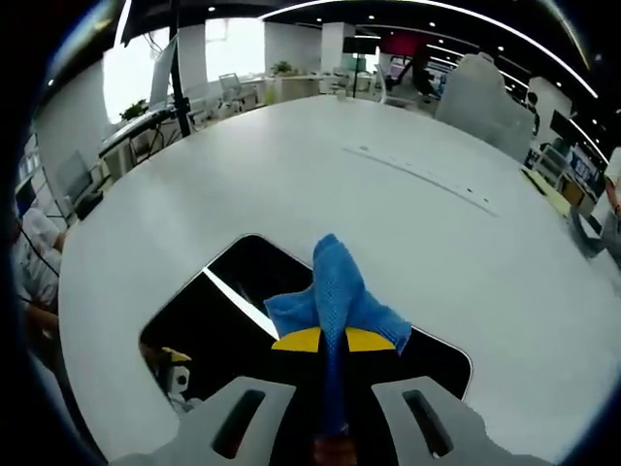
Please tell me the depth of point (327, 223) as seen from the camera. Roughly 20.6 cm.
Please tell me the depth of point (193, 89) as seen from the camera. Roughly 282.9 cm.
Please tell me the depth of point (200, 219) as seen from the camera. Roughly 20.7 cm.
Please tell me the depth of point (377, 128) as seen from the camera. Roughly 44.5 cm.
Please tell me the depth of point (397, 144) as seen from the camera. Roughly 37.4 cm.
Please tell me the depth of point (390, 131) as seen from the camera. Roughly 43.6 cm.
What is the distance between point (397, 144) and point (390, 131), measured point to point? Roughly 9.1 cm.
